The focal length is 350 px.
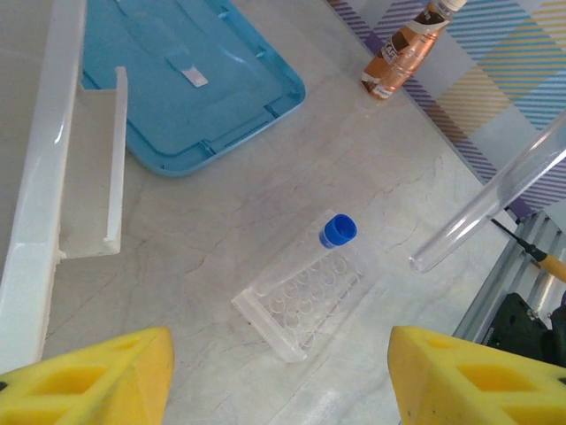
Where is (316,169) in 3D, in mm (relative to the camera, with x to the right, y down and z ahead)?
(46, -53, 422)

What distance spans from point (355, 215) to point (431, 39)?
0.831 feet

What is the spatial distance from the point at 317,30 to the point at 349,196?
295 mm

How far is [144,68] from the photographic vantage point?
14.80 inches

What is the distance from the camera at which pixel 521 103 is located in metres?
0.540

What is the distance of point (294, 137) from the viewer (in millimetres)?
429

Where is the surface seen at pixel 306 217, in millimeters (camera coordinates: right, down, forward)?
(32, 4, 387)

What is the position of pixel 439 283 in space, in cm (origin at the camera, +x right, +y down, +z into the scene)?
(19.8, 8.6, 42.4)

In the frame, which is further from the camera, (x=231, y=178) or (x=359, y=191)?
(x=359, y=191)

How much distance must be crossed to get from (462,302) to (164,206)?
1.209 feet

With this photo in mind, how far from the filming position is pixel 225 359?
292mm

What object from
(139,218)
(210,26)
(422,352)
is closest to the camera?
(422,352)

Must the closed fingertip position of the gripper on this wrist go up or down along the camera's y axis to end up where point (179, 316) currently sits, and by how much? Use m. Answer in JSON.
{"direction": "down", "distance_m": 0.051}

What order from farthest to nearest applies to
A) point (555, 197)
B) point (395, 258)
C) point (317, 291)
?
point (555, 197) → point (395, 258) → point (317, 291)

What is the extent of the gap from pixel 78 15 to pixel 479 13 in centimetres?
57.5

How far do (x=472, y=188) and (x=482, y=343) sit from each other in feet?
0.788

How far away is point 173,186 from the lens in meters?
0.338

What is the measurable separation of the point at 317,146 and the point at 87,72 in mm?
264

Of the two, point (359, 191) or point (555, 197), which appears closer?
point (359, 191)

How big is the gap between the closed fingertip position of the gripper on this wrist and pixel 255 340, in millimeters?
230

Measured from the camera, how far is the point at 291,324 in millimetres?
326

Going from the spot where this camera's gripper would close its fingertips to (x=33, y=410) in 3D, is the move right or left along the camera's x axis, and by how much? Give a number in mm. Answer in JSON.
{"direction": "left", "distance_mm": 41}

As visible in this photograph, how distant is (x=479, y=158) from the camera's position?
622 mm

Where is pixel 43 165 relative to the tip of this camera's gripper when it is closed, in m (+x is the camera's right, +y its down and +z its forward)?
(-0.091, -0.054, 0.039)

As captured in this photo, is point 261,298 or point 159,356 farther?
point 261,298

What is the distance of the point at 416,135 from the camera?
0.536 m

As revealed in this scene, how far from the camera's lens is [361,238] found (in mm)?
406
